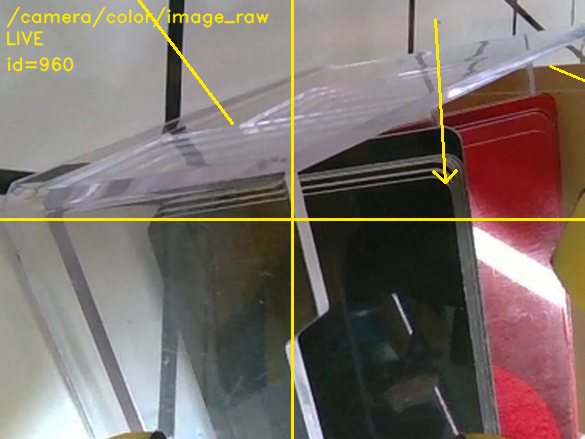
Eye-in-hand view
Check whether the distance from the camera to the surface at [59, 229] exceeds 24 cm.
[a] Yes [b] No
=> b
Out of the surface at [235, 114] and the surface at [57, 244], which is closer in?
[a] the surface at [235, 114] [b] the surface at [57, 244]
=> b
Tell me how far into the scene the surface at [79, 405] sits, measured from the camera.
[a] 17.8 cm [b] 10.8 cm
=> b
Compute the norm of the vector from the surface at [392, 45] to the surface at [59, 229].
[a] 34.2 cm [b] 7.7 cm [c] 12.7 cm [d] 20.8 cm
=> c
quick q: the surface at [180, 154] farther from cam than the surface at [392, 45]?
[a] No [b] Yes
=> a
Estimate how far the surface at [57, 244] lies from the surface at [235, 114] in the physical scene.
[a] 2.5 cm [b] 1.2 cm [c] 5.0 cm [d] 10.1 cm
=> c
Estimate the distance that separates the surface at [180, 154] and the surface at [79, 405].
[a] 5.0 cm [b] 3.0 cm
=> a
